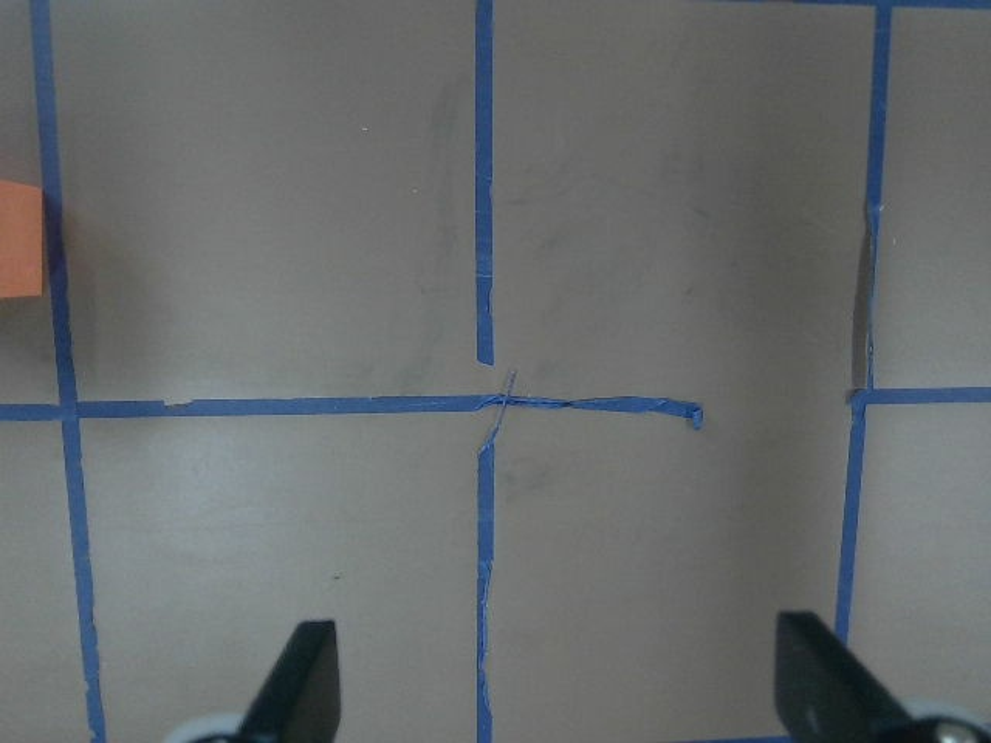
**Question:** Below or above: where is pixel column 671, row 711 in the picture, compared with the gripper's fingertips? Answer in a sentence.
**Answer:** Pixel column 671, row 711 appears below the gripper's fingertips in the picture.

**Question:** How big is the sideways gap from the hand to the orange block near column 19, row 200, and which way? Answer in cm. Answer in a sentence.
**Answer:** Measured sideways from the fingers, the position of the orange block near column 19, row 200 is 27.0 centimetres left.

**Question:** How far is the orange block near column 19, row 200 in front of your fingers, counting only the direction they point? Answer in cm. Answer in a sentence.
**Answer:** Projected onto the approach axis, the distance from the fingertips to the orange block near column 19, row 200 comes to 23.3 centimetres.

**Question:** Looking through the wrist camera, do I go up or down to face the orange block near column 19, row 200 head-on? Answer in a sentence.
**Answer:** For pointing at the orange block near column 19, row 200, the required shift in the wrist image is up.

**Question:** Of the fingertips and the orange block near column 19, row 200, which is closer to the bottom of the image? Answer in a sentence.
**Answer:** The fingertips are nearer the bottom of the image than the orange block near column 19, row 200.

